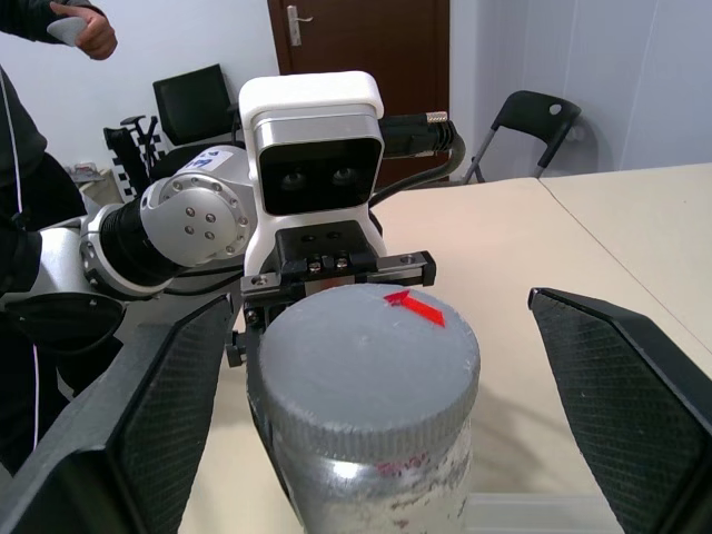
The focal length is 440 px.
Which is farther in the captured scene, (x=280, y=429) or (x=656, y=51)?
(x=656, y=51)

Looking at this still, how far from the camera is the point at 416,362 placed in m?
0.090

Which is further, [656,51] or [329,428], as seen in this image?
[656,51]

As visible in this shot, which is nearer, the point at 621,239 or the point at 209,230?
the point at 209,230

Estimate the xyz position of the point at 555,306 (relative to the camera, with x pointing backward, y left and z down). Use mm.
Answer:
(-93, -45, 9)

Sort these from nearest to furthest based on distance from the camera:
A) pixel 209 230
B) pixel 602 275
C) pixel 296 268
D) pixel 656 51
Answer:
pixel 296 268
pixel 209 230
pixel 602 275
pixel 656 51

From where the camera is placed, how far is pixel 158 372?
6.6cm

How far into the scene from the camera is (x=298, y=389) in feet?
0.284

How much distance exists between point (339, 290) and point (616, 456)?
66mm

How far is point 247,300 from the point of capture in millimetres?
148

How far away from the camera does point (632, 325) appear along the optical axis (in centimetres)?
7.2

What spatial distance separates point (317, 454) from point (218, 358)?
2.9cm

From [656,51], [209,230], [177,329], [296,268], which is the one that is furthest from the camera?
[656,51]

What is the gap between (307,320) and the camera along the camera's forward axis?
0.102 m

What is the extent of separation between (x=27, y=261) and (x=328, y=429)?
0.289 meters

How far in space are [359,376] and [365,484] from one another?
2.0 cm

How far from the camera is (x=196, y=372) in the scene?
0.263 ft

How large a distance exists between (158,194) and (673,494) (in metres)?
0.262

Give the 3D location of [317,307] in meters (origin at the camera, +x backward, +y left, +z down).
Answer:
(-0.106, 0.007, 0.010)

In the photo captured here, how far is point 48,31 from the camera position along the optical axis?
2.902ft

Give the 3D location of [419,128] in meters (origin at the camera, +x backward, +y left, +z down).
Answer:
(-0.167, -0.028, -0.052)

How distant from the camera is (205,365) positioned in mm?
85
